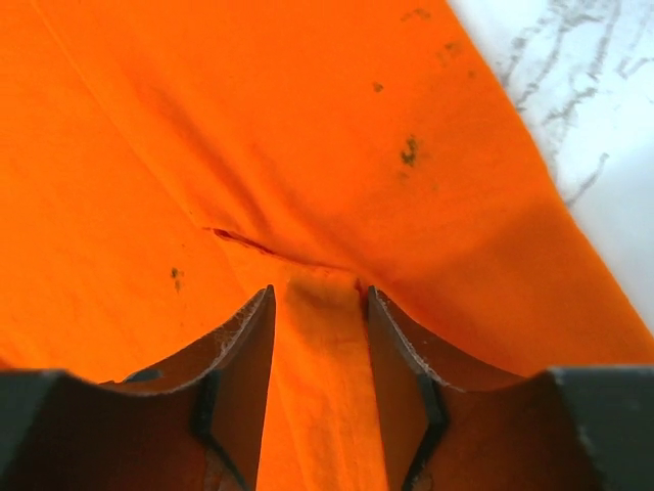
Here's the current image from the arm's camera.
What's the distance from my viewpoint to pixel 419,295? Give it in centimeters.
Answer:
16 centimetres
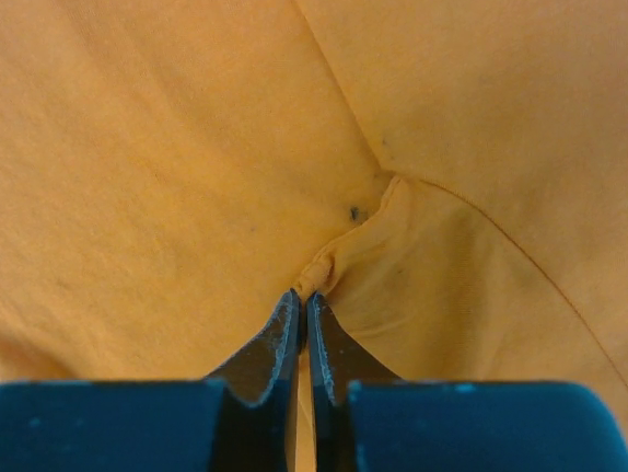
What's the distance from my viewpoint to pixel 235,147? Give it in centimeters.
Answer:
14 centimetres
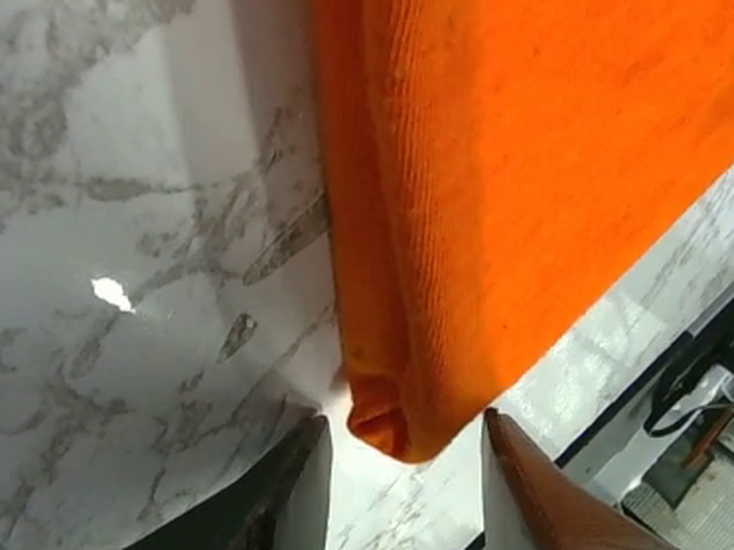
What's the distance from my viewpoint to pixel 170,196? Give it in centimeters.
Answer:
9 centimetres
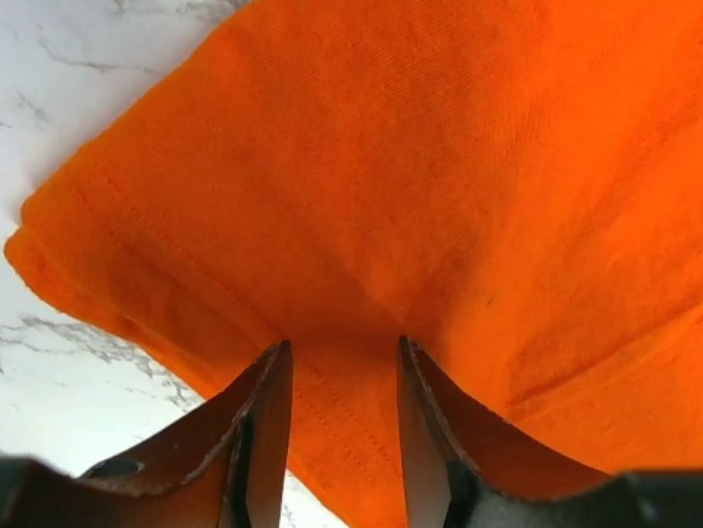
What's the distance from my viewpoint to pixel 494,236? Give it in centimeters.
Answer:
15 centimetres
